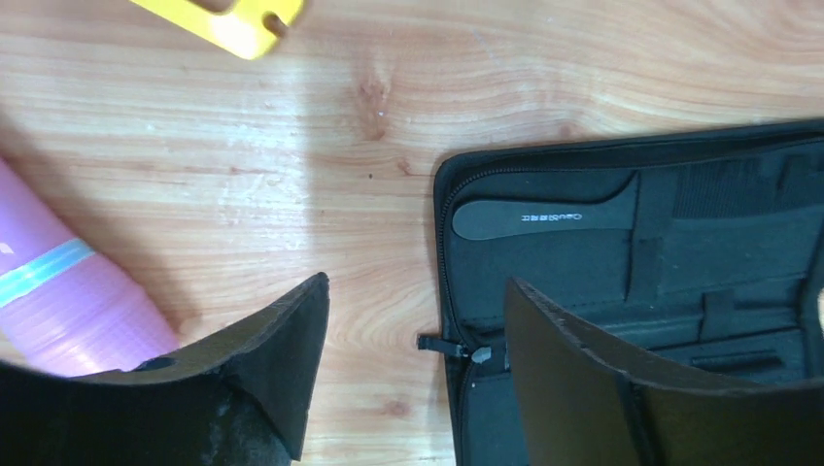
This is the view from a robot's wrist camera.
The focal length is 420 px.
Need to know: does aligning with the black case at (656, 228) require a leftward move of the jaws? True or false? False
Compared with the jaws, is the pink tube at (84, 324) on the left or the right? Left
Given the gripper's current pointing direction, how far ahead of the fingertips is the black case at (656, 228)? 5.8 cm
